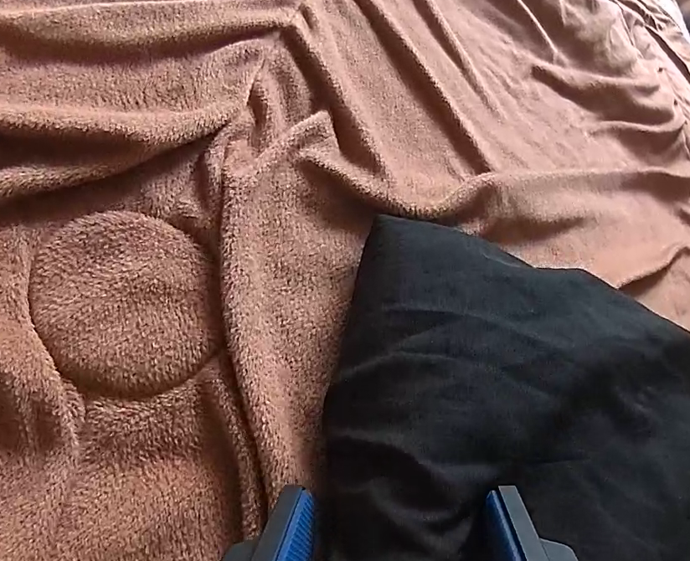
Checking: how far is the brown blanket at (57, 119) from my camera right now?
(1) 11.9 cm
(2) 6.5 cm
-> 1
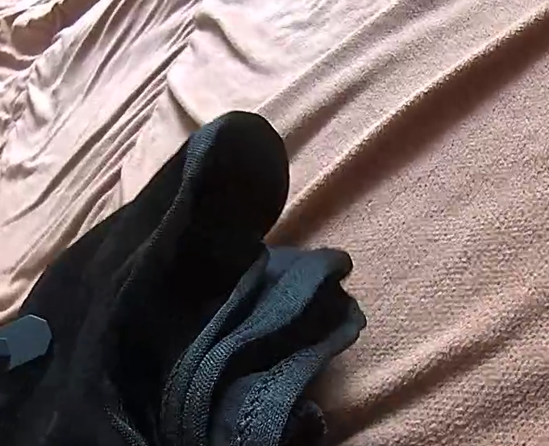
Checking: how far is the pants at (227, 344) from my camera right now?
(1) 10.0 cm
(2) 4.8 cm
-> 1
